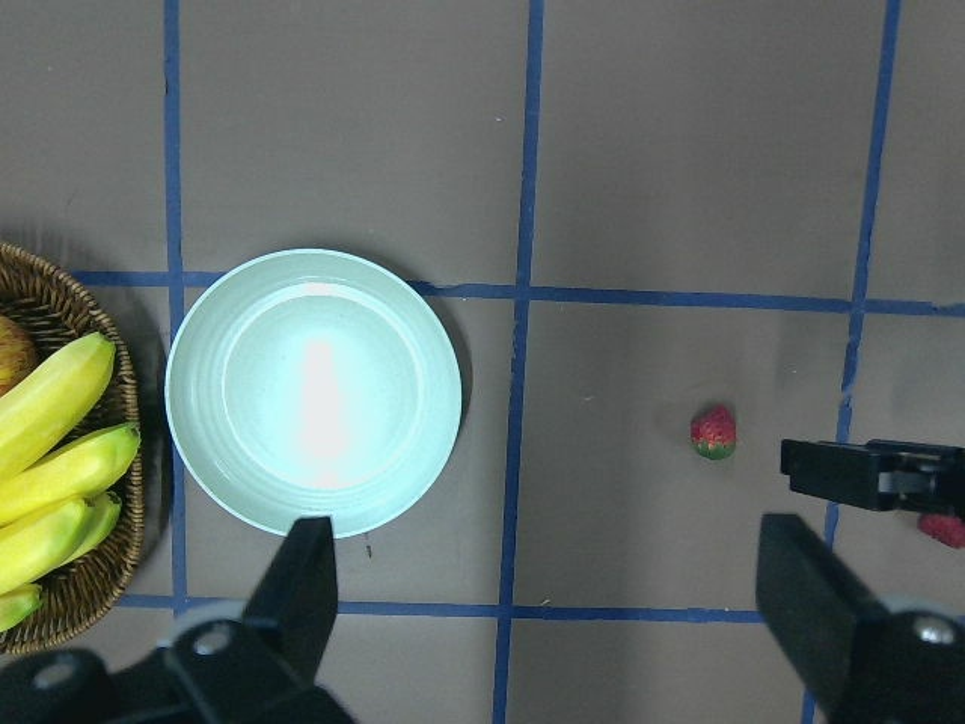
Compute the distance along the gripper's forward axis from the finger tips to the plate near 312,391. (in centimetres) 32.0 centimetres.
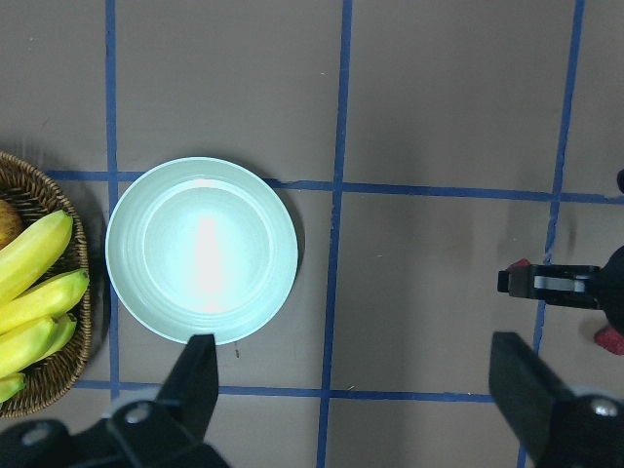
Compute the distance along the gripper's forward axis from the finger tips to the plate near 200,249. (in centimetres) 32.0 centimetres.
